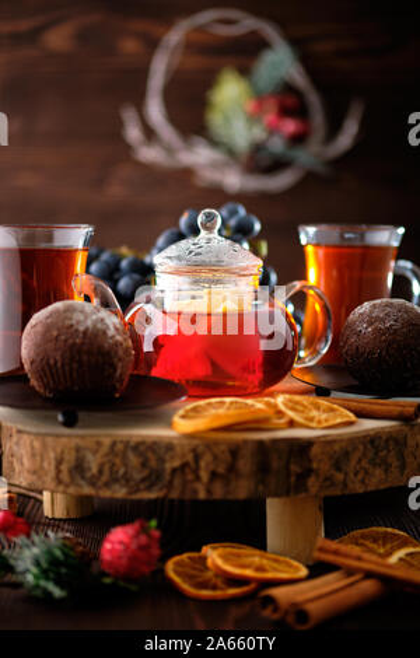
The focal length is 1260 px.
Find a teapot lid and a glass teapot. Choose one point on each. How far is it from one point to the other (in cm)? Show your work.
Teapot lid: at (207, 252), depth ≈ 86.7 cm
Glass teapot: at (216, 317), depth ≈ 82.9 cm
Gap in the image plane ≈ 4.5 cm
Depth gap = 86.7 - 82.9 = 3.8 cm
Straight-line distance = sqrt(gap in the image plane^2 + depth gap^2) = sqrt(4.5^2 + 3.8^2) = 5.9 cm
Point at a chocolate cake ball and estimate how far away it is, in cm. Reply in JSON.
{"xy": [77, 352], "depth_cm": 78.0}
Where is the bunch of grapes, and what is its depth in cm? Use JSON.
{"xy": [143, 268], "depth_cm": 112.0}
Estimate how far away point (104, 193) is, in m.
2.026
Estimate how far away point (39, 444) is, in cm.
76.6
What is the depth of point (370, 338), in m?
0.845
